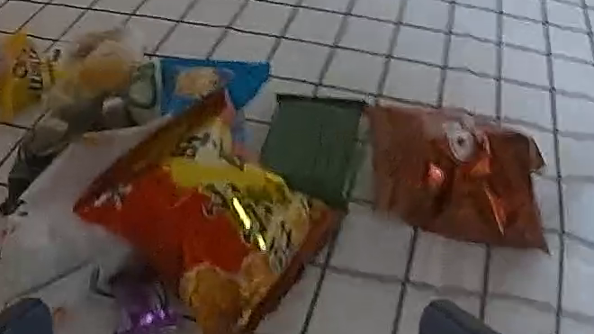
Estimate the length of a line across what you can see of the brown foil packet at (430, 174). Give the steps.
Physical size ≈ 7.9 cm
Endpoints: (371, 169), (534, 183)
Size in pixels = √((534 - 371)² + (183 - 169)²) = 164 px
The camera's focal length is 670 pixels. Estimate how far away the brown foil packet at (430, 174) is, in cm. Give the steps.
Distance from the camera = focal length × physical size / size in pixels = 670 × 7.9 / 164 = 32.3 cm
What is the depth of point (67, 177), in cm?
28.5
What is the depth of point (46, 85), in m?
0.404
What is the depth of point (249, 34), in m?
0.464
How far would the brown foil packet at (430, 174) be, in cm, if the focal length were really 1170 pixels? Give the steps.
Distance from the camera = focal length × physical size / size in pixels = 1170 × 7.9 / 164 = 56.4 cm
